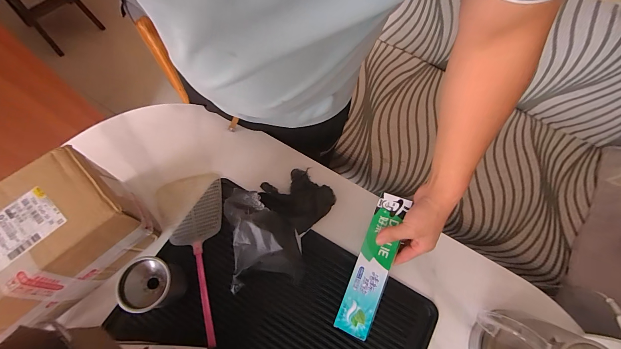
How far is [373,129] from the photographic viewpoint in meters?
0.995

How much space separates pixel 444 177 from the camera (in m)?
0.403

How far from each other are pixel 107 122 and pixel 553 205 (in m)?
1.275

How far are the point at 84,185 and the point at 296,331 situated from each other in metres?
0.414

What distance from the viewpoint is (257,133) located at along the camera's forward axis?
2.081ft

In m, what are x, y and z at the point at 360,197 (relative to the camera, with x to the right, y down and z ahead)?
(0.102, 0.046, 0.587)

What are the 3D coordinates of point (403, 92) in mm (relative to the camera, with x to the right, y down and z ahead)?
(345, -305, 1069)

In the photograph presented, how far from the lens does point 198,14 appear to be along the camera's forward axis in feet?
0.830

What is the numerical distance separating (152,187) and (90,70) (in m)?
1.676

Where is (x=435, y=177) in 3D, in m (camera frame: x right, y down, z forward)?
(0.183, 0.005, 0.419)

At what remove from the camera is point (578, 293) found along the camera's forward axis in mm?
785

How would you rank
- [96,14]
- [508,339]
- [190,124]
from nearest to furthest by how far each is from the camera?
[508,339]
[190,124]
[96,14]

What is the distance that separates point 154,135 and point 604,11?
44.35 inches

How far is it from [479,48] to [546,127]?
0.985 metres

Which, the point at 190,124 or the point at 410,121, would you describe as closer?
the point at 190,124

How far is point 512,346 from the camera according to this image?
0.463 metres

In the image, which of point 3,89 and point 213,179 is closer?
point 213,179

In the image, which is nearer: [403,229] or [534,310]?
[403,229]

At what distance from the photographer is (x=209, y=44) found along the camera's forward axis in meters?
0.292

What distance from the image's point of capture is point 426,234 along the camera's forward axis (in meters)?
0.425

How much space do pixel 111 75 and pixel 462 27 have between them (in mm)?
2112

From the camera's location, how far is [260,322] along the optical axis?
0.516 m

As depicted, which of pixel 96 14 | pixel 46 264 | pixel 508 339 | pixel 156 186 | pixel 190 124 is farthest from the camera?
pixel 96 14
